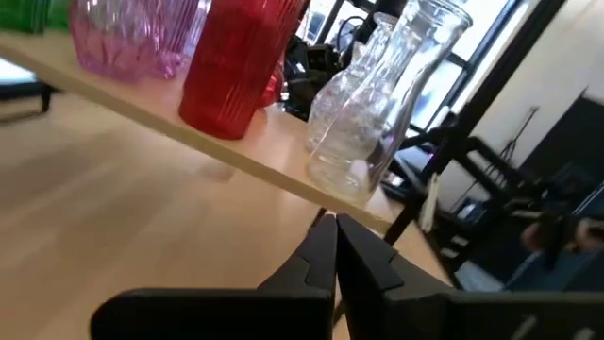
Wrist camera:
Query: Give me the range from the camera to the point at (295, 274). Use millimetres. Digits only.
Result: 63
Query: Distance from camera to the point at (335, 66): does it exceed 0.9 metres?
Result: No.
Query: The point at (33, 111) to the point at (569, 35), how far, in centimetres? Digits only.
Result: 284.7
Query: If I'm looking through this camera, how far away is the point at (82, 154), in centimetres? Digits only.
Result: 36.0
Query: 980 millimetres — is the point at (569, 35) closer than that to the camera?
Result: No.
